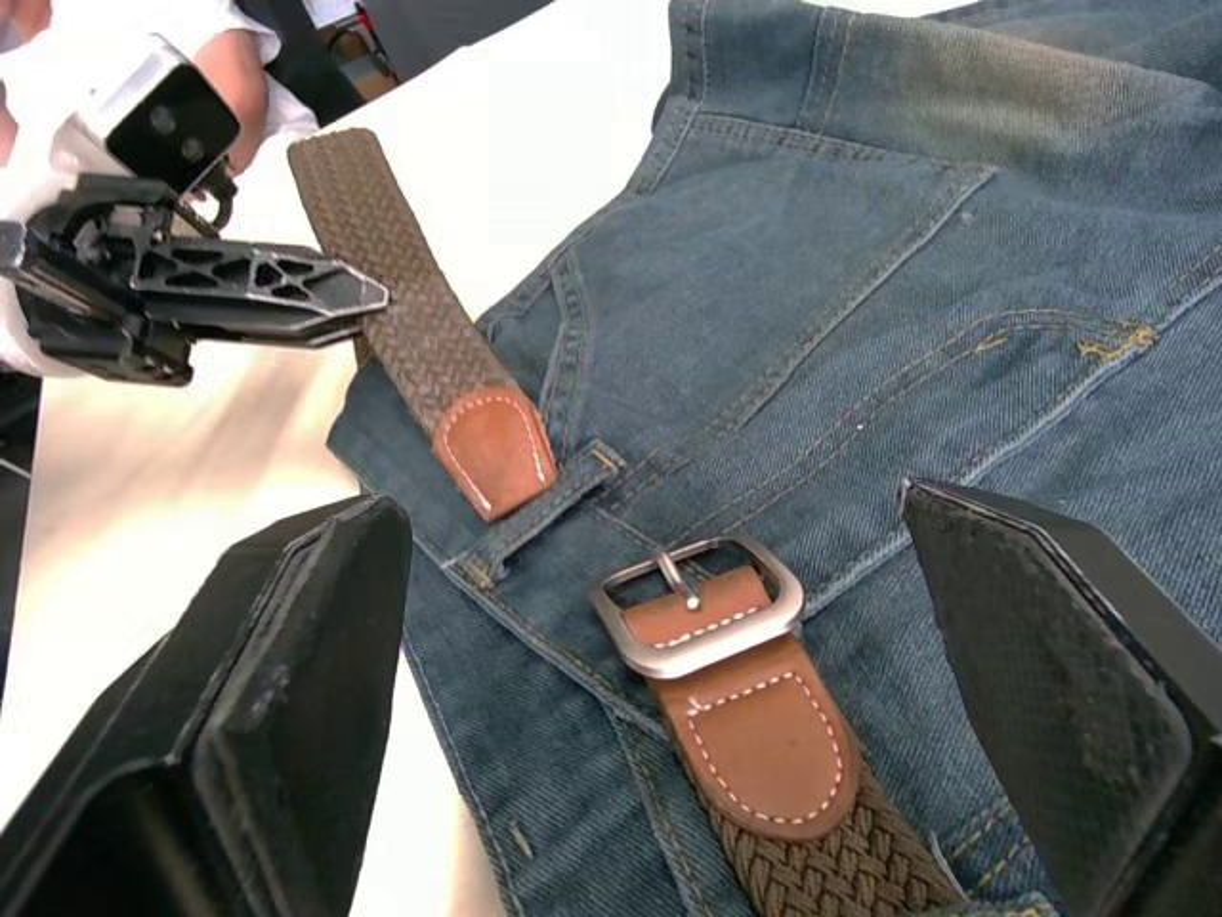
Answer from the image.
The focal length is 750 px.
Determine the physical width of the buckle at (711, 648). 0.039 m
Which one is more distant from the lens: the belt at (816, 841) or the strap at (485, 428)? the strap
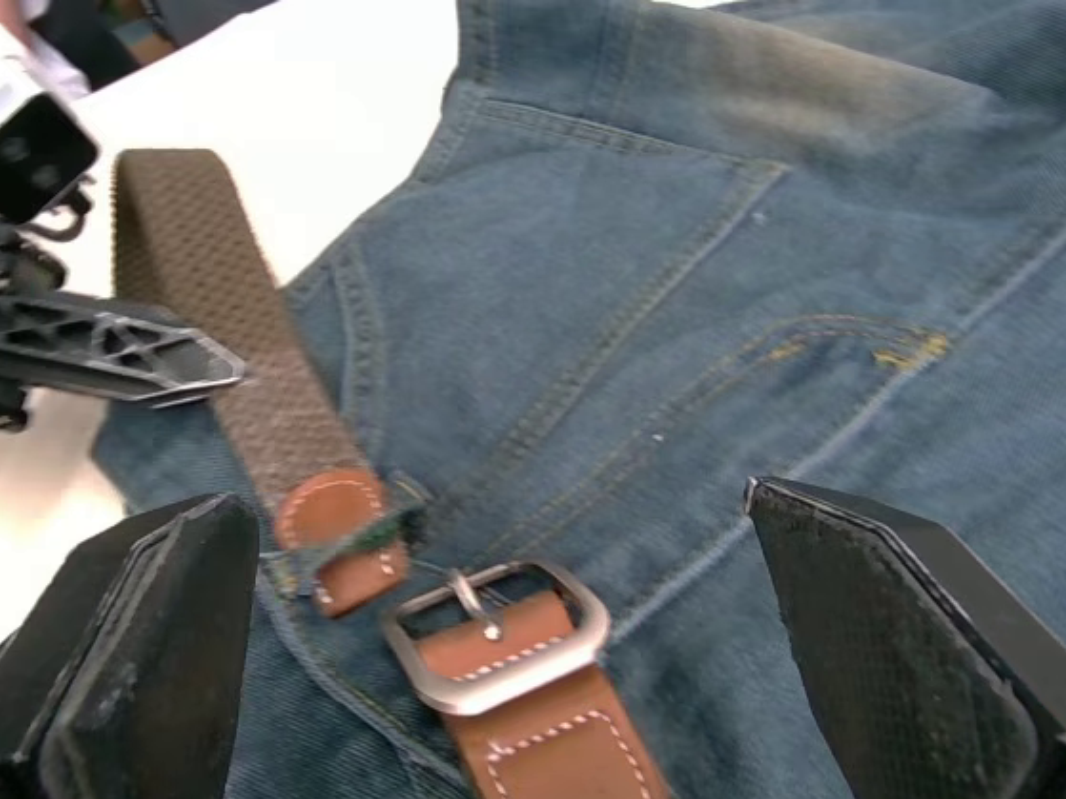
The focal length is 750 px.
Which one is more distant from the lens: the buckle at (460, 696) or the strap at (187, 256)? the strap
